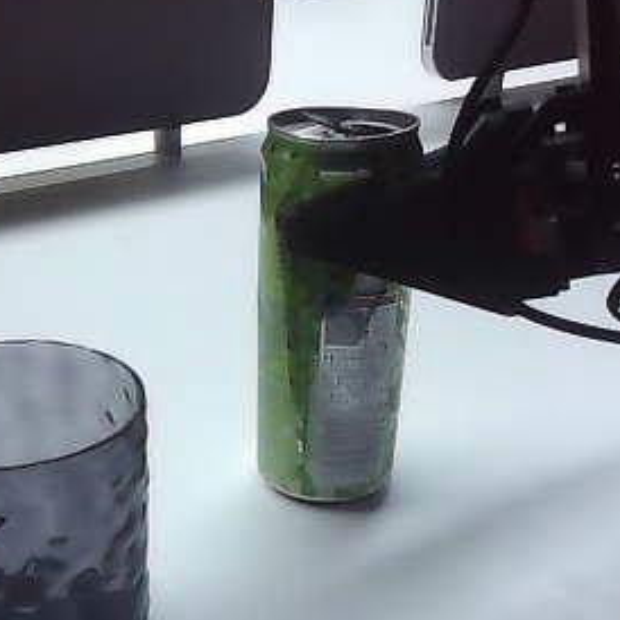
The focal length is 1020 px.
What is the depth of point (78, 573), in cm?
26.8
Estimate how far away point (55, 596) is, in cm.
26.9
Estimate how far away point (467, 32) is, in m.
1.000
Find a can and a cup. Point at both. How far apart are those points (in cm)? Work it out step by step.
Can: at (329, 320), depth ≈ 36.0 cm
Cup: at (7, 596), depth ≈ 26.5 cm
Difference across the image ≈ 12.5 cm
Depth difference = 36.0 − 26.5 = 9.5 cm
Straight-line distance = √(difference across the image² + depth difference²) = √(12.5² + 9.5²) = 15.7 cm
